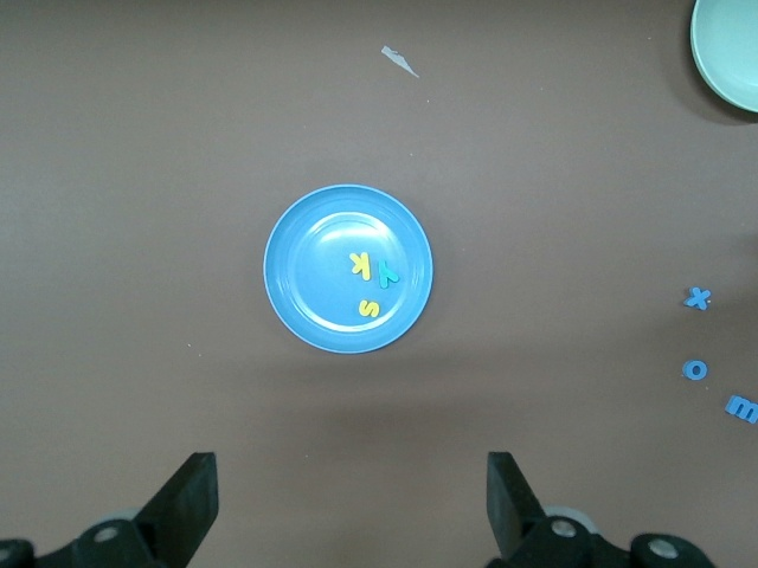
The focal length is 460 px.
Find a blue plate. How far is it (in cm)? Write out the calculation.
Pixel: (348, 271)
Edges: (310, 193), (385, 343)
Size in pixels = sqrt((385 - 310)^2 + (343 - 193)^2) = 168 px
Real size: about 19.7 cm
Distance = focal length * real size / size in pixels = 460 * 19.7 / 168 = 53.9 cm
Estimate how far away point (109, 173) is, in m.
0.56
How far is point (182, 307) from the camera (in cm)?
56.6
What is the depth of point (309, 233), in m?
0.55
